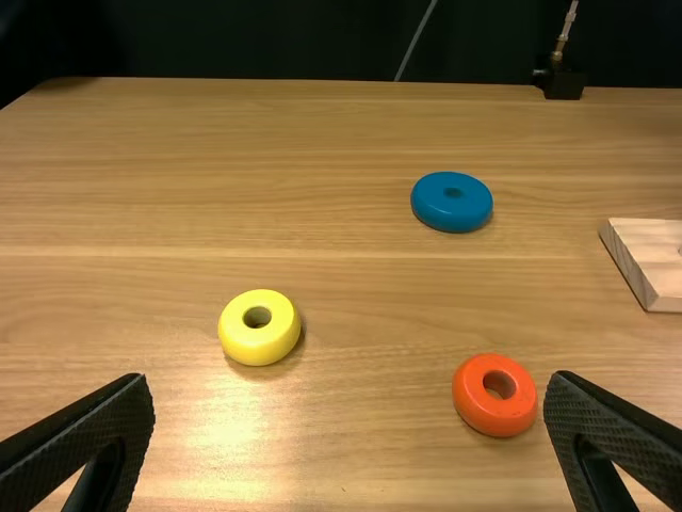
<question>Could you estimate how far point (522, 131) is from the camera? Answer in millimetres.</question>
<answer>Maybe 468 mm.</answer>
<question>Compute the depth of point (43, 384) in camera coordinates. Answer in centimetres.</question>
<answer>The camera is 22.9 cm from point (43, 384).</answer>
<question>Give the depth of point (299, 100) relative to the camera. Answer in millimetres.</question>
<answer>I'd say 518 mm.</answer>
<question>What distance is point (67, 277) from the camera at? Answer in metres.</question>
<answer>Roughly 0.289 m.</answer>
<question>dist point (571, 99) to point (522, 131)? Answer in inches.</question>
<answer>approx 5.3 in</answer>
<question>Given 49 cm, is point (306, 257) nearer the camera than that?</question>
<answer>Yes</answer>
